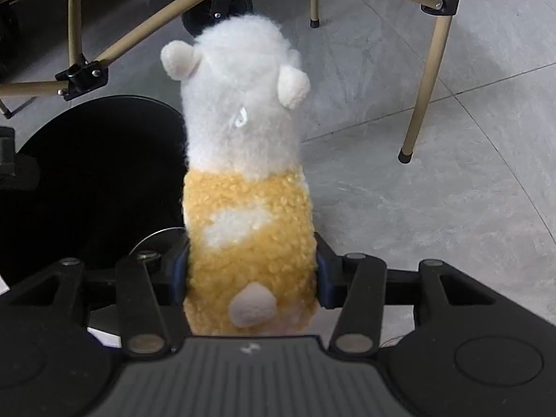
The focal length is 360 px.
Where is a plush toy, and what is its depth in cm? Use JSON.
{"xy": [246, 204], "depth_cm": 11.6}
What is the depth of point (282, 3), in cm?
91.6
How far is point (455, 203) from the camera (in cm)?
52.5
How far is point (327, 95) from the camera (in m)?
0.693
